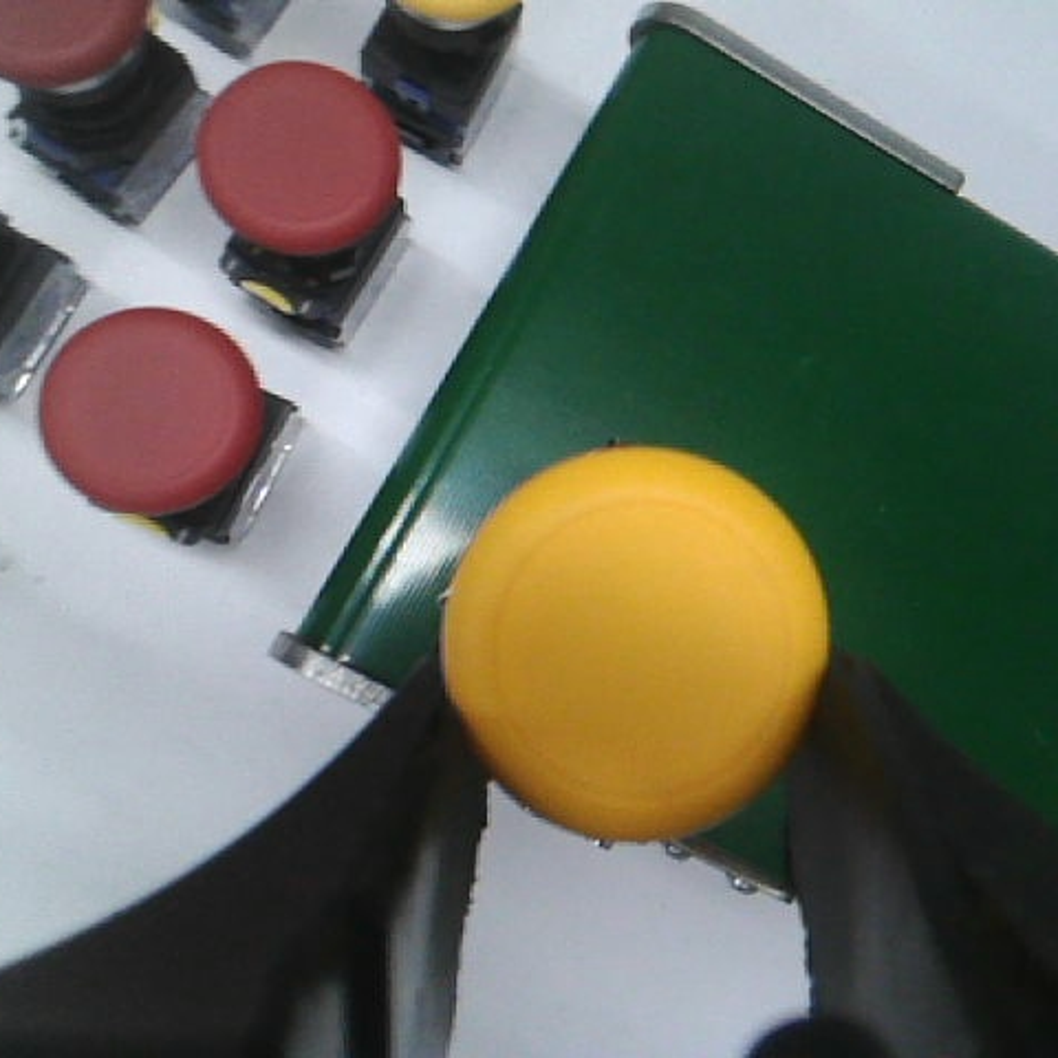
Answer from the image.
A person stands opposite the camera, facing it. Is 'reach right from the yellow button seen at (x=633, y=629)' the right advice for getting the red button seen at (x=296, y=144)? Answer in JSON.
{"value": "yes"}
In a horizontally flipped copy of this photo, which side of the yellow button seen at (x=633, y=629) would the red button seen at (x=296, y=144) be on: right or left? Answer in JSON.
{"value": "right"}
In a Cartesian frame with y pointing up over the image, would subtracting the y of the red button seen at (x=296, y=144) from the y of the yellow button seen at (x=633, y=629) give a negative or positive number? Answer in JSON.
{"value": "negative"}
